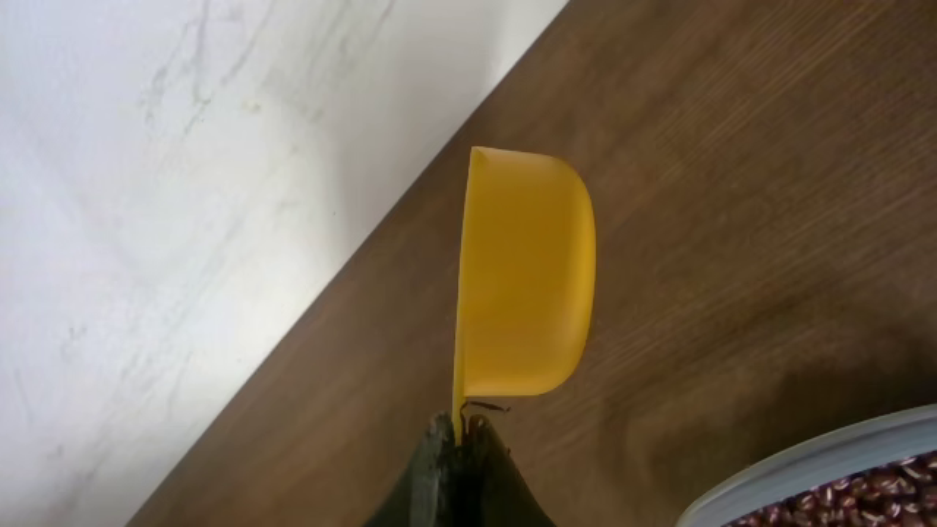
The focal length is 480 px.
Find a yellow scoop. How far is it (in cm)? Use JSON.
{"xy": [529, 224], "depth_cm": 10.4}
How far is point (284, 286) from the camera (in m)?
0.462
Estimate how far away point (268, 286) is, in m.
0.449
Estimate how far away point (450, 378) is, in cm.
38.2
